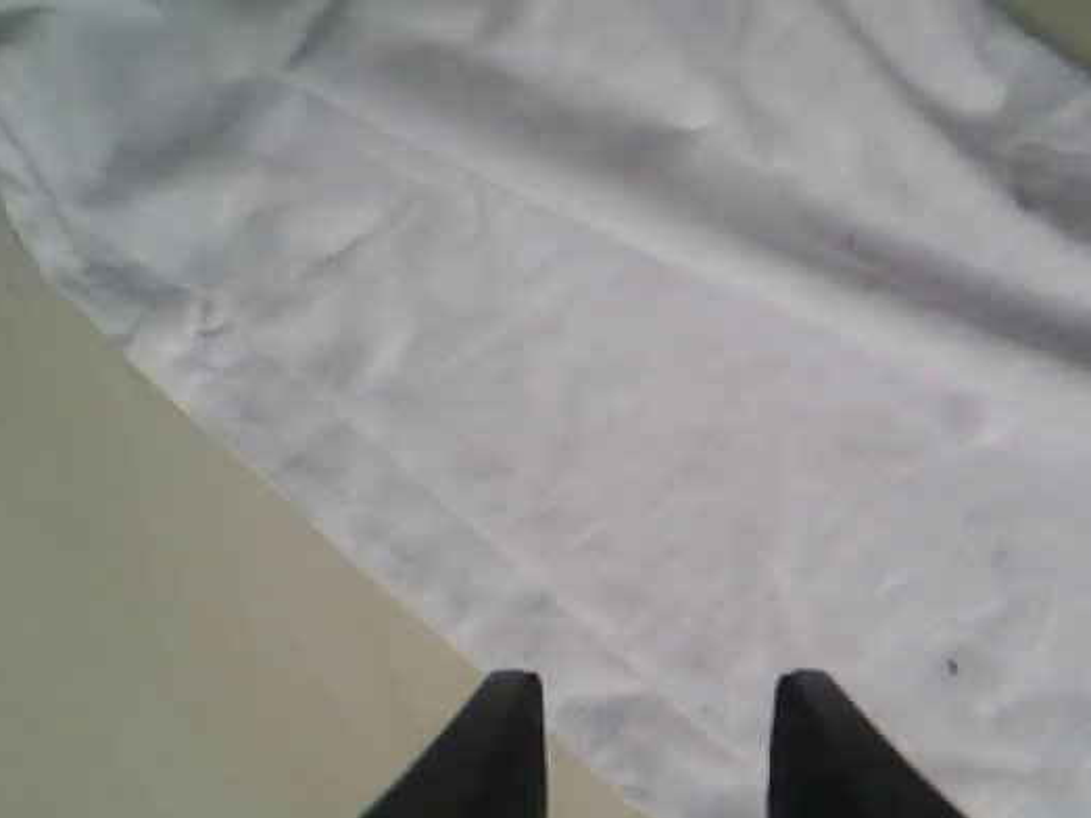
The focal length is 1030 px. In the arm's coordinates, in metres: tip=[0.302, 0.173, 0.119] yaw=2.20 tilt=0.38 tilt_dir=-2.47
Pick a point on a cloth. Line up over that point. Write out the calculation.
Cloth: at (710, 345)
Going straight down, the gripper lands at: (649, 603)
Gap right in the image ≈ 0.013 m
Gap up in the image ≈ 0.064 m
Image right, in the arm's axes = (cos(yaw), sin(yaw)) = (cos(2.20), sin(2.20)) = (-0.589, 0.808)
Image up, in the arm's axes = (-sin(yaw), cos(yaw)) = (-0.808, -0.589)
Move = gap right × image right + gap up × image up = 0.013 × (-0.589, 0.808) + 0.064 × (-0.808, -0.589) = (-0.059, -0.027) m
New position = tip + move = (0.302, 0.173) + (-0.059, -0.027) = (0.243, 0.146) m
Distance to move = √((-0.059)² + (-0.027)²) = 0.065 m
Lined up before moving (within 0.02 m)? 0.065 ≥ 0.02, so no
